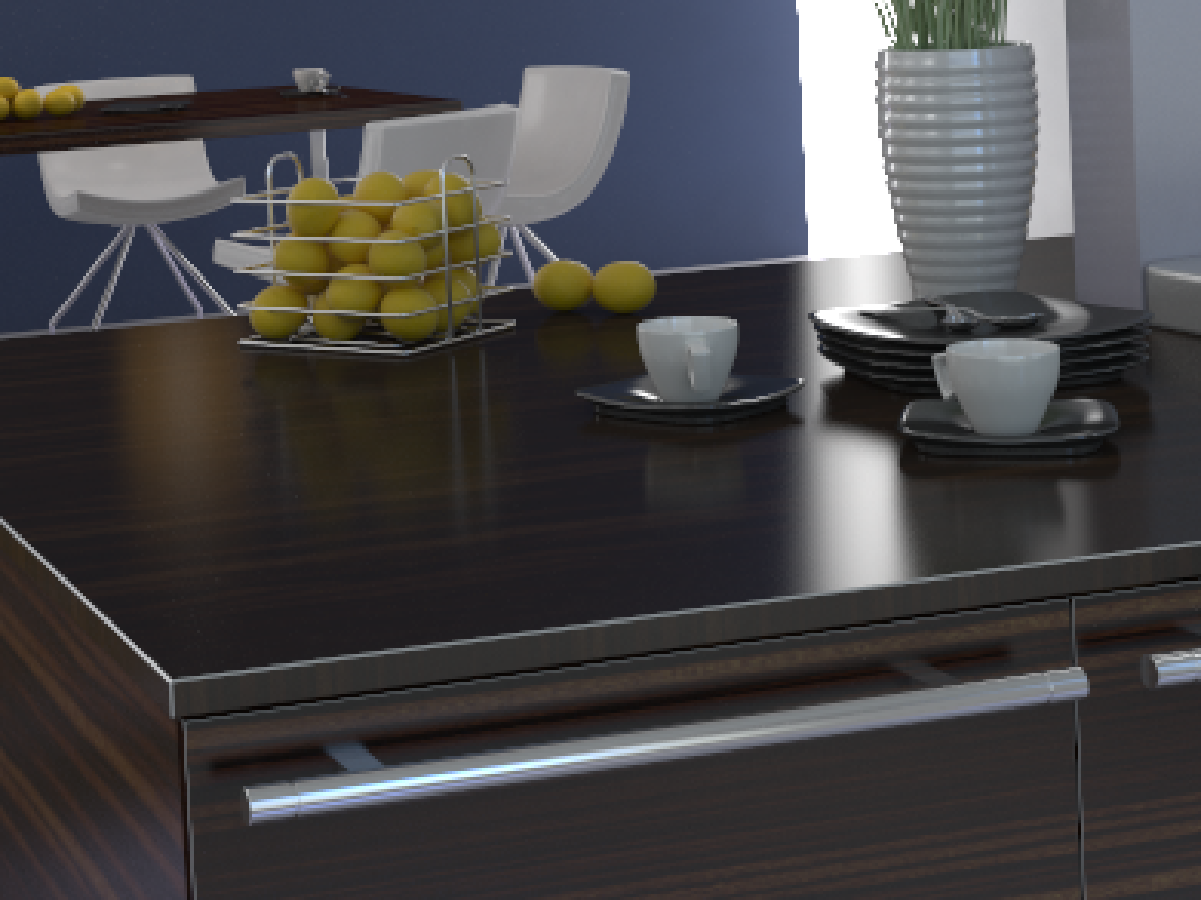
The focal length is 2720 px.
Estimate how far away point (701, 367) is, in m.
2.111
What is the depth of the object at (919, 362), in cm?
222.8
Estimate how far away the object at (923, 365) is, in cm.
222.9
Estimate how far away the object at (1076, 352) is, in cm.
222.8
